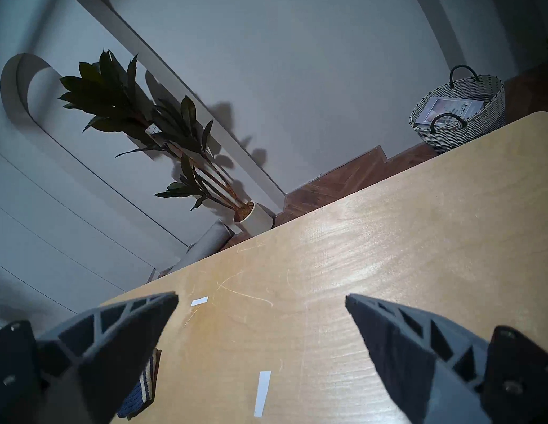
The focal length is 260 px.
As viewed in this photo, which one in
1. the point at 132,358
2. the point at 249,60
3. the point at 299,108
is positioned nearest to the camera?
the point at 132,358

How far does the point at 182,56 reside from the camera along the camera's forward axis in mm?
1492

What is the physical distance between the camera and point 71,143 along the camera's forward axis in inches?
77.89

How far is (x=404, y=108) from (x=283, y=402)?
159.3 centimetres

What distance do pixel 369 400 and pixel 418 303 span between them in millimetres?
87

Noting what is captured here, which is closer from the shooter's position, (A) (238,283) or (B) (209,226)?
(A) (238,283)

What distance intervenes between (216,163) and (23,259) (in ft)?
6.01

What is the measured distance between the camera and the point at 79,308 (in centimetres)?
199.2

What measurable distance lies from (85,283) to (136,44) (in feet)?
6.68

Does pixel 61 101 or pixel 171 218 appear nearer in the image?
pixel 61 101

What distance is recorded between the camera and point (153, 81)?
4.619 feet

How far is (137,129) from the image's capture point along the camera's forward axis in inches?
54.52

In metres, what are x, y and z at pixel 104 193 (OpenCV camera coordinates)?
(-1.547, -0.182, 2.197)

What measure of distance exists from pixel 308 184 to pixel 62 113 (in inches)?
80.52

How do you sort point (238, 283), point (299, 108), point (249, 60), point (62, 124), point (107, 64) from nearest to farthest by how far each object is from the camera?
point (238, 283) < point (107, 64) < point (249, 60) < point (299, 108) < point (62, 124)

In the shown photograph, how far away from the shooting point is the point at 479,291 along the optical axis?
0.18 m

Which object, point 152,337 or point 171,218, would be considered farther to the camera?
point 171,218

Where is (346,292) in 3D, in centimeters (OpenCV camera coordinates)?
(7.3, 8.0, 25.6)

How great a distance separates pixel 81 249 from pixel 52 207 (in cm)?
48.6

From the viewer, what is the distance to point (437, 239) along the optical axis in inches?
9.01

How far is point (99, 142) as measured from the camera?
76.86 inches

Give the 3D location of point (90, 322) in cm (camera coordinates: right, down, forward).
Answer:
(-5.7, 3.4, 7.1)

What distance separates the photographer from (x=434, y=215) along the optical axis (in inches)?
9.72
